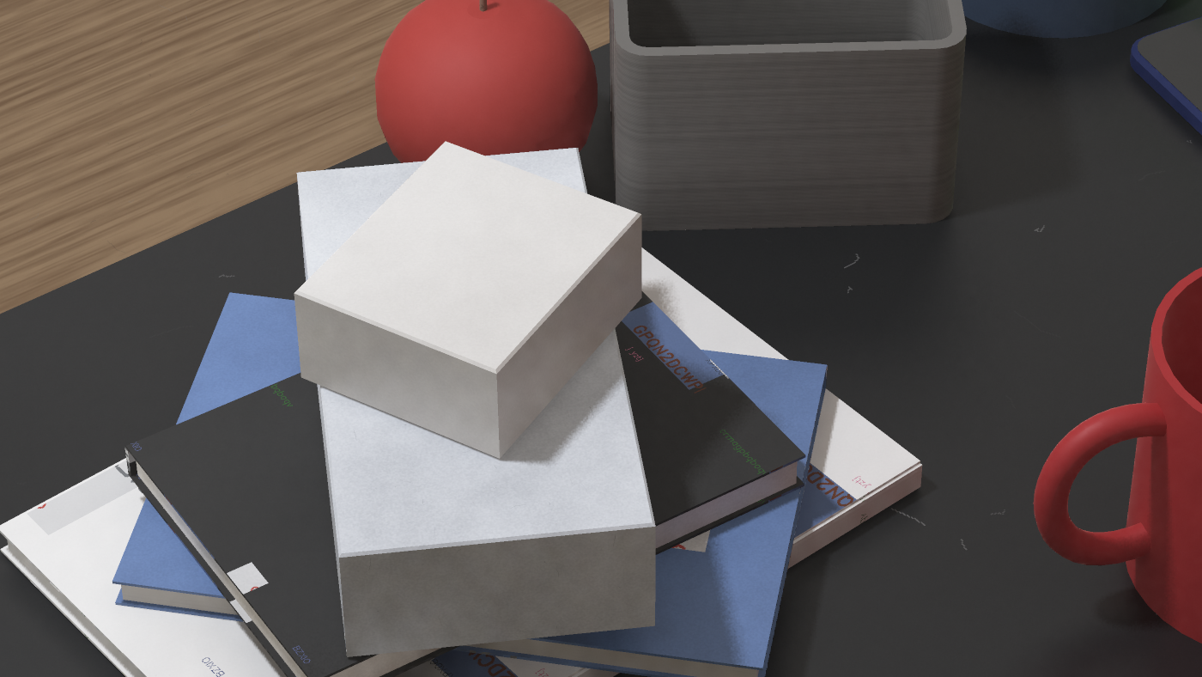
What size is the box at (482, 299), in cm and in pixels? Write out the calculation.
Real size: about 8.0 cm
Endpoints: (344, 243), (597, 347)
Size in pixels = sqrt((597 - 344)^2 + (347 - 243)^2) = 274 px
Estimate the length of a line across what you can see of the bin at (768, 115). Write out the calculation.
Real size: about 11.5 cm
Endpoints: (611, 115), (959, 115)
Size in pixels = 959 - 611 = 348 px
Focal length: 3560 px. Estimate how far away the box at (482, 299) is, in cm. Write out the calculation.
Depth = focal length * real size / size in pixels = 3560 * 8.0 / 274 = 103.9 cm
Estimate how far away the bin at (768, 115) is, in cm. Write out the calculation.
Depth = focal length * real size / size in pixels = 3560 * 11.5 / 348 = 117.6 cm
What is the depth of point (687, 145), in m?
1.18
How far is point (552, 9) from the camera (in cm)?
119.7
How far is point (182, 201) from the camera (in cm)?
264.8
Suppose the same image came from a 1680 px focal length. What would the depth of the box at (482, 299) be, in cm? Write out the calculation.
Depth = focal length * real size / size in pixels = 1680 * 8.0 / 274 = 49.1 cm
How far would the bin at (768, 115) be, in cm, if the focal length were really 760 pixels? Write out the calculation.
Depth = focal length * real size / size in pixels = 760 * 11.5 / 348 = 25.1 cm
